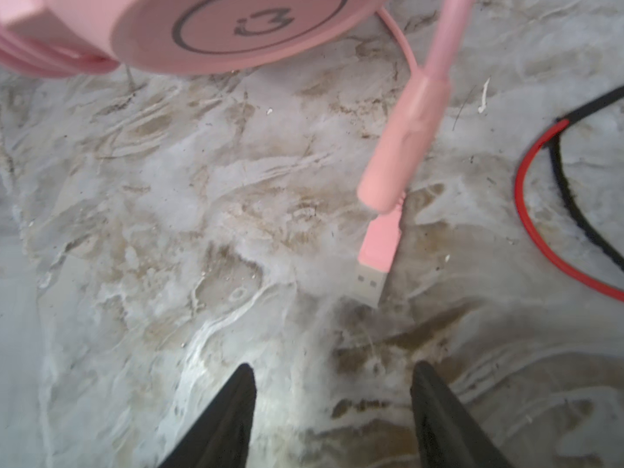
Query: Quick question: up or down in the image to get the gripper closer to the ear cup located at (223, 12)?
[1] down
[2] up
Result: 2
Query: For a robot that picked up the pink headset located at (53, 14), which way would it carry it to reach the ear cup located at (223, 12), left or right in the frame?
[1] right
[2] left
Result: 1
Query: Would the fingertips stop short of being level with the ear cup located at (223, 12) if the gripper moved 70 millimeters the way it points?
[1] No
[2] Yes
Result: 1
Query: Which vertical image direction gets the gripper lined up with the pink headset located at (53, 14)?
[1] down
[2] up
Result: 2
